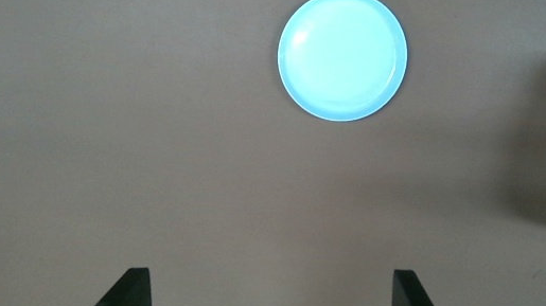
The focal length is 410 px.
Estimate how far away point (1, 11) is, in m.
0.641
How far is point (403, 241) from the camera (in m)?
0.651
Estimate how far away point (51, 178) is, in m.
0.682
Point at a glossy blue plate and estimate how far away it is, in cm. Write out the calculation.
Location: (341, 56)
Opposite edges: (296, 102), (388, 10)
Span in the image = √((388 − 296)² + (102 − 10)²) = 130 px
True span ≈ 18.5 cm
Distance = focal length × true span ÷ span in the image = 410 × 18.5 ÷ 130 = 58.3 cm
